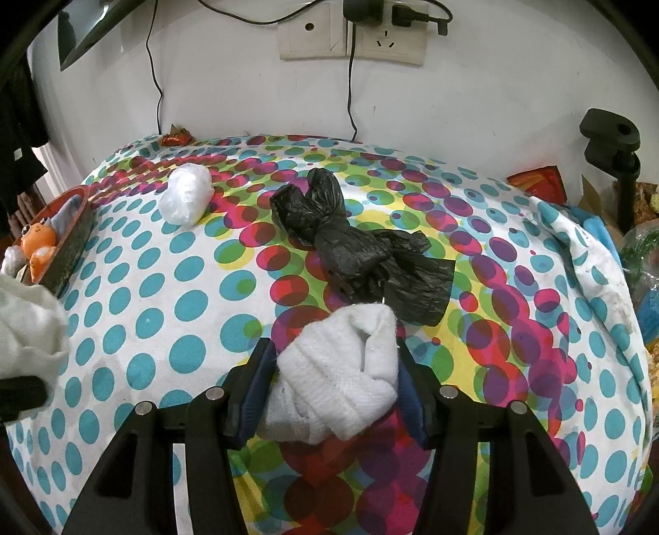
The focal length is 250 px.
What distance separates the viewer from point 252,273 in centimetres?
16.0

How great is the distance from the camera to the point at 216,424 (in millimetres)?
62

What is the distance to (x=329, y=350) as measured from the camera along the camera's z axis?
9.1 centimetres

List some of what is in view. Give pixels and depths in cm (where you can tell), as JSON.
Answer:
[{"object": "socket plate", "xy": [350, 37]}, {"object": "knotted black plastic bag", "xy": [354, 246], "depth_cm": 12.6}, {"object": "rolled white sock", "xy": [341, 378], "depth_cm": 8.5}, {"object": "black clamp stand", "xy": [613, 148]}, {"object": "white plastic bag ball", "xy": [185, 200], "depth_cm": 17.3}]

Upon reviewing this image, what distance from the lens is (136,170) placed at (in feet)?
0.95

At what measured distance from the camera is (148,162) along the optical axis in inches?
11.94

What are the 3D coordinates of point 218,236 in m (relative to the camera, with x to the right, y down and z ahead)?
(-0.086, -0.033, 0.183)

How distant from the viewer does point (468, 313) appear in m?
0.14

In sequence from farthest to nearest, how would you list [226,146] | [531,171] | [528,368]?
[226,146]
[531,171]
[528,368]

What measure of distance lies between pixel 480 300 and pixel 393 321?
0.273 ft

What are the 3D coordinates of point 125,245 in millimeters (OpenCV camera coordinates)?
(-195, -33, 184)

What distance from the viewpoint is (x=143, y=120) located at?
335mm

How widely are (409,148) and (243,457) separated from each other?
33.3 centimetres

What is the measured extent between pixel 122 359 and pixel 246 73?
354 millimetres

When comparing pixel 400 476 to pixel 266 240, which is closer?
pixel 400 476

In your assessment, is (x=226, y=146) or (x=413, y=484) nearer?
(x=413, y=484)

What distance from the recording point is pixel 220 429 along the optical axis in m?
0.06

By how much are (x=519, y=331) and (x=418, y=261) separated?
84mm
